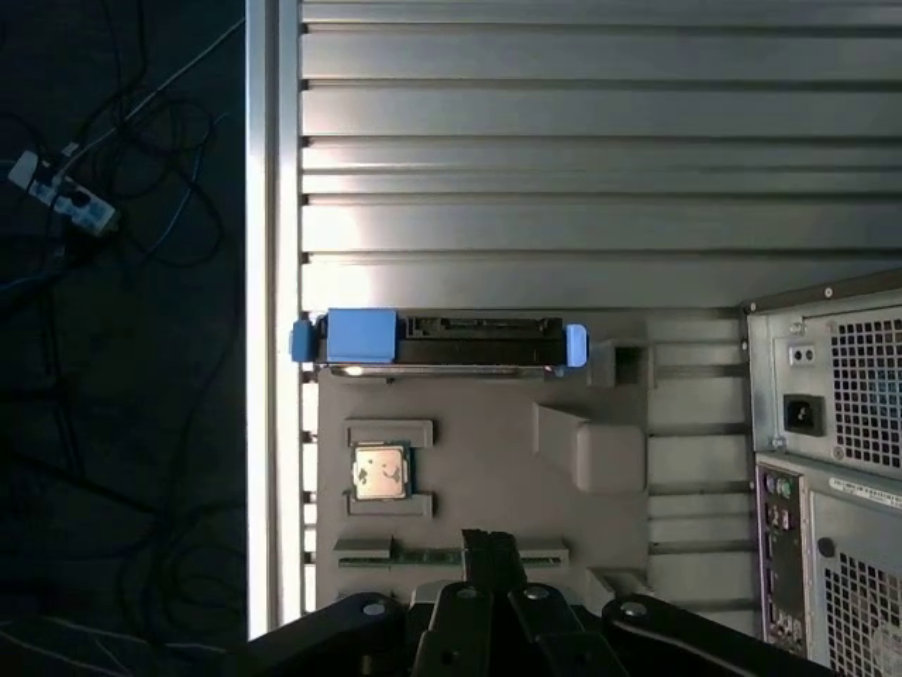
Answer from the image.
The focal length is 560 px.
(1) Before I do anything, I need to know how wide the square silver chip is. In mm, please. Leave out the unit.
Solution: 34
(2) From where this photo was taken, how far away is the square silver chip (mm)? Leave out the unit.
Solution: 351
